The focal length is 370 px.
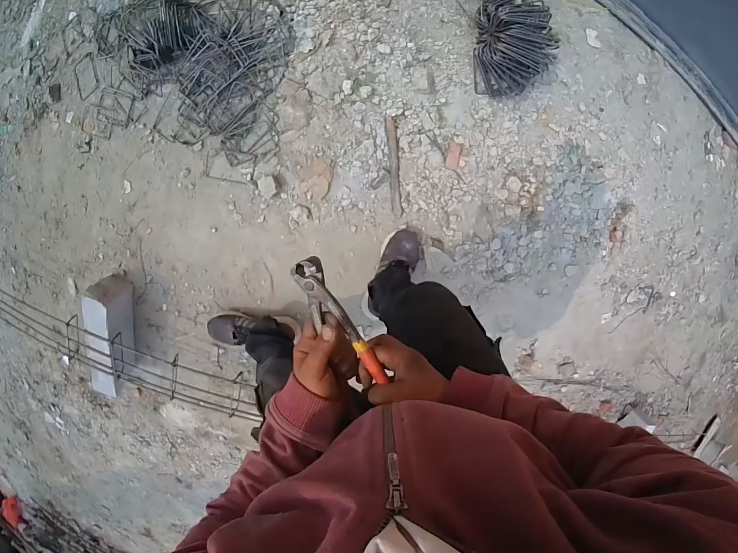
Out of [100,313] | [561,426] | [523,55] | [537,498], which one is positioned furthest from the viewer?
[100,313]

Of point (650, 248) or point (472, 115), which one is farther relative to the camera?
point (650, 248)

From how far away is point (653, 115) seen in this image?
3.225ft

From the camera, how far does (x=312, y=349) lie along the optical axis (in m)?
0.367

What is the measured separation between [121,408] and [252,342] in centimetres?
86.0

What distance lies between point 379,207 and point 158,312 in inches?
32.53

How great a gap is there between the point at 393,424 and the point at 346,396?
14.8cm

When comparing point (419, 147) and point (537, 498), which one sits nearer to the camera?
point (537, 498)

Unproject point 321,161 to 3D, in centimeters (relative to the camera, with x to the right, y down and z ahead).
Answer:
(-14.1, -32.8, 101.3)

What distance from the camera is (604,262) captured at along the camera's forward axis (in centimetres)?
122.3

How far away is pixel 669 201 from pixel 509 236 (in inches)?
32.08

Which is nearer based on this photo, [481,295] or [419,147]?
[419,147]

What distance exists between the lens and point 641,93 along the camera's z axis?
952 millimetres

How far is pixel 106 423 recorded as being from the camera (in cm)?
124.6

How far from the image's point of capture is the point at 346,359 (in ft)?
1.336

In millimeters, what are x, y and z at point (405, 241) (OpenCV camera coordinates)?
(104, -100, 1033)

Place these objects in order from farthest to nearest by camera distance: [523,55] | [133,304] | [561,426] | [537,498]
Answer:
[133,304]
[523,55]
[561,426]
[537,498]

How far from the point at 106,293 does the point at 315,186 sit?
74.6cm

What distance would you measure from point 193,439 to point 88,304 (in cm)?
73.4

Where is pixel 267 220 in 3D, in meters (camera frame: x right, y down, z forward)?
(-0.303, -0.161, 1.048)

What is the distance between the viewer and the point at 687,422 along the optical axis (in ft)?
6.141

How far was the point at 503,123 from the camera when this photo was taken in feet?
3.219

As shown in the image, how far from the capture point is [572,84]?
3.077 ft
